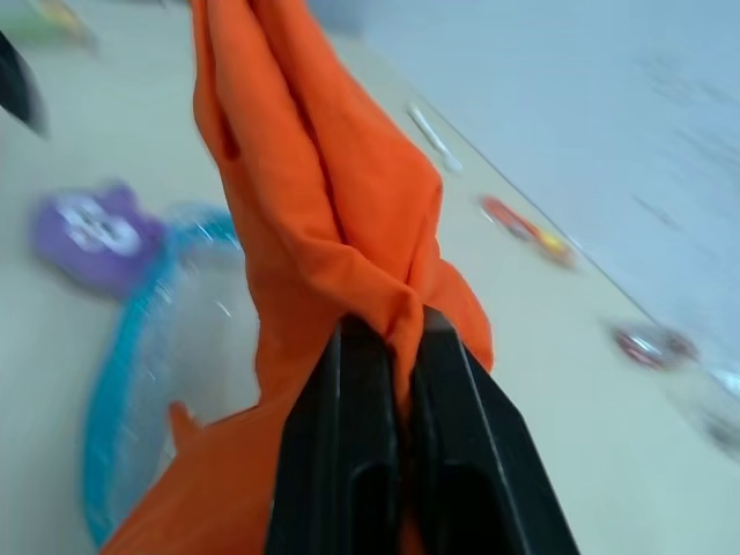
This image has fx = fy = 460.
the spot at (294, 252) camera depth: 9.2 cm.
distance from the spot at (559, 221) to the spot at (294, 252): 67.0 cm.
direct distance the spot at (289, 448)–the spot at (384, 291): 2.9 cm.
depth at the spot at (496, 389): 6.5 cm.
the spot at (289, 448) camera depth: 6.0 cm.
